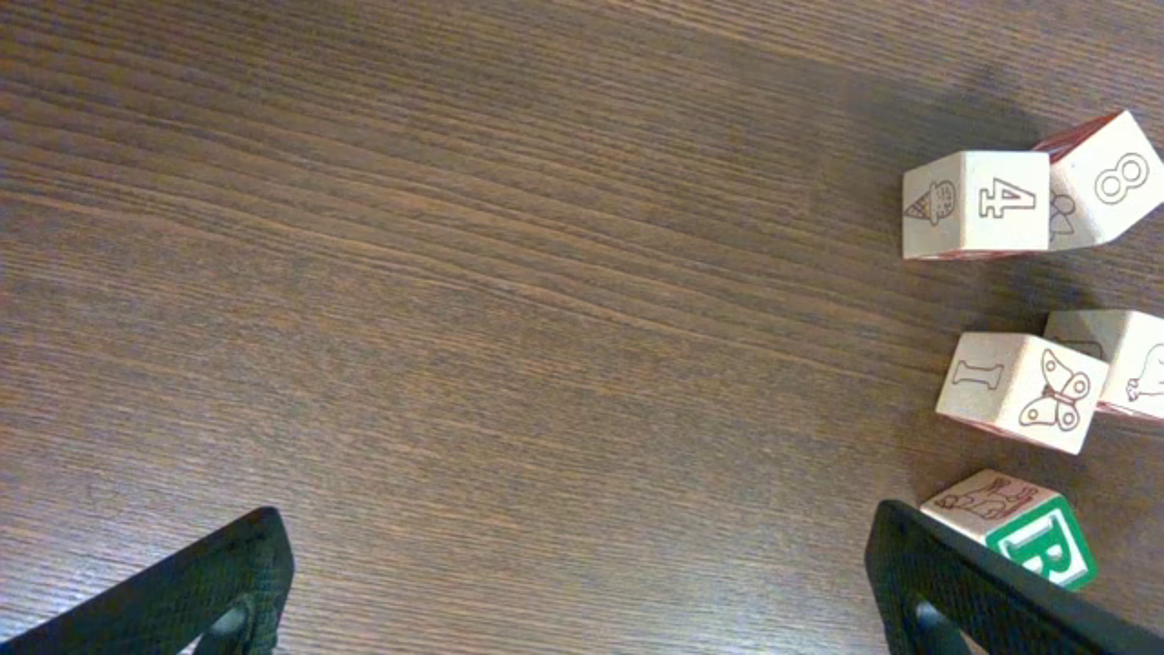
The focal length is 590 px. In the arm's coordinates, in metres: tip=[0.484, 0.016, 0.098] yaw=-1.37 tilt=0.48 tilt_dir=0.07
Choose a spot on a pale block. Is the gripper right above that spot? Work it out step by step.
Pale block: pixel (975, 197)
Spot straight below the gripper: (558, 434)
Offset right in the image ≈ 0.125 m
Offset up in the image ≈ 0.077 m
Image right, in the arm's axes = (cos(yaw), sin(yaw)) = (cos(-1.37), sin(-1.37)) = (0.199, -0.980)
Image up, in the arm's axes = (-sin(yaw), cos(yaw)) = (0.980, 0.199)
Move = offset right × image right + offset up × image up = 0.125 × (0.199, -0.980) + 0.077 × (0.980, 0.199) = (0.100, -0.107) m
Target = tip + move = (0.484, 0.016) + (0.100, -0.107) = (0.584, -0.091) m
Distance to move = √(0.100² + (-0.107)²) = 0.146 m
Lined up (within 0.02 m)? 0.146 ≥ 0.02, so no
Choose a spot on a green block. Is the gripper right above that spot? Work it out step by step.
Green block: pixel (1041, 543)
Spot straight below the gripper: (558, 434)
Offset right in the image ≈ 0.149 m
Offset up in the image ≈ -0.029 m
Image right, in the arm's axes = (cos(yaw), sin(yaw)) = (cos(-1.37), sin(-1.37)) = (0.199, -0.980)
Image up, in the arm's axes = (-sin(yaw), cos(yaw)) = (0.980, 0.199)
Move = offset right × image right + offset up × image up = 0.149 × (0.199, -0.980) + (-0.029) × (0.980, 0.199) = (0.001, -0.152) m
Target = tip + move = (0.484, 0.016) + (0.001, -0.152) = (0.485, -0.136) m
Distance to move = √(0.001² + (-0.152)²) = 0.152 m
Lined up (within 0.02 m)? 0.152 ≥ 0.02, so no
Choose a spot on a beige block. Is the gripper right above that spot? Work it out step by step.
Beige block: pixel (1117, 335)
Spot straight below the gripper: (558, 434)
Offset right in the image ≈ 0.176 m
Offset up in the image ≈ 0.035 m
Image right, in the arm's axes = (cos(yaw), sin(yaw)) = (cos(-1.37), sin(-1.37)) = (0.199, -0.980)
Image up, in the arm's axes = (-sin(yaw), cos(yaw)) = (0.980, 0.199)
Move = offset right × image right + offset up × image up = 0.176 × (0.199, -0.980) + 0.035 × (0.980, 0.199) = (0.069, -0.166) m
Target = tip + move = (0.484, 0.016) + (0.069, -0.166) = (0.553, -0.150) m
Distance to move = √(0.069² + (-0.166)²) = 0.180 m
Lined up (within 0.02 m)? 0.180 ≥ 0.02, so no
